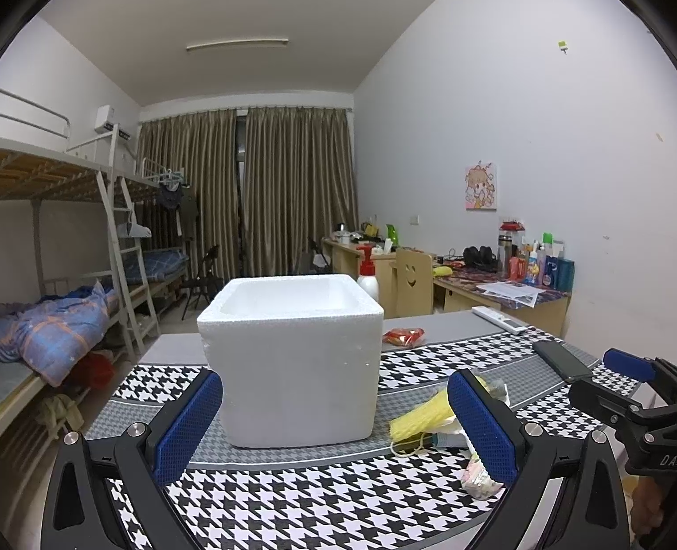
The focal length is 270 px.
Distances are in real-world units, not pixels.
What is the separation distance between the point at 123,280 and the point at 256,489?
177.6cm

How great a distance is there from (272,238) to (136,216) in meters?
2.145

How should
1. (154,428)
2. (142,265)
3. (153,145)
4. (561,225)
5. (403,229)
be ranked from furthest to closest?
1. (153,145)
2. (403,229)
3. (142,265)
4. (561,225)
5. (154,428)

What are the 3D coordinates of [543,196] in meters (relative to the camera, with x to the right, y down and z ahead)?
(1.058, -0.422, 1.083)

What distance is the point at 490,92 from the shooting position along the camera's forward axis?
126.1 centimetres

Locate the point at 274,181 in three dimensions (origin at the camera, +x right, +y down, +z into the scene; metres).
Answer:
(-0.895, -1.333, 3.649)

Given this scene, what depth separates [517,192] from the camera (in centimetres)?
125.9

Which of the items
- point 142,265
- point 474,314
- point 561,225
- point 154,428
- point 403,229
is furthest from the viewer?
point 403,229

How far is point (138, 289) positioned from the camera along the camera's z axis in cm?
161.1

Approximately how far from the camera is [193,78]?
8.588 feet

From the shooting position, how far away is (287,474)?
221mm

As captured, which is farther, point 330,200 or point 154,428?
point 330,200

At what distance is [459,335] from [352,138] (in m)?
3.957

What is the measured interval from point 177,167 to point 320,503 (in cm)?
419.8

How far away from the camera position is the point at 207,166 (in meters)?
3.354

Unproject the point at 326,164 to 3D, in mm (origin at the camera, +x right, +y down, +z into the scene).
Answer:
(-176, -1631, 3790)

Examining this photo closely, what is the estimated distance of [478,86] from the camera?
1.342 metres

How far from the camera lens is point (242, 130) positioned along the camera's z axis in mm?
3477

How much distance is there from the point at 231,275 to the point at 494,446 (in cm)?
395.9

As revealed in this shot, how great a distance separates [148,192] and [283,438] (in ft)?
10.619

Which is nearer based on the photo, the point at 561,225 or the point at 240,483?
the point at 240,483

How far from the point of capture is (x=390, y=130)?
2.695 m

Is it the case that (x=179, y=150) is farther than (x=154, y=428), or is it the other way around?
(x=179, y=150)
